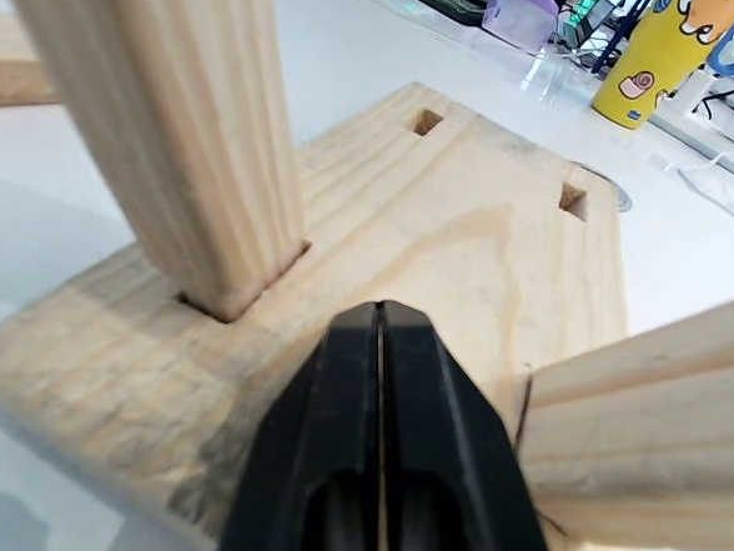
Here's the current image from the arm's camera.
Prompt: Which lies at the greater depth: point (397, 290) or the seat board at (459, 219)?
Response: seat board at (459, 219)

Prompt: Please determine how far apart point (205, 505) and the seat board at (459, 219) are. Use centimeters.
Response: 11.9

Prompt: Tell me how far into the scene point (467, 300) sits, measured from the camera. Use centimeters.
Response: 11.8

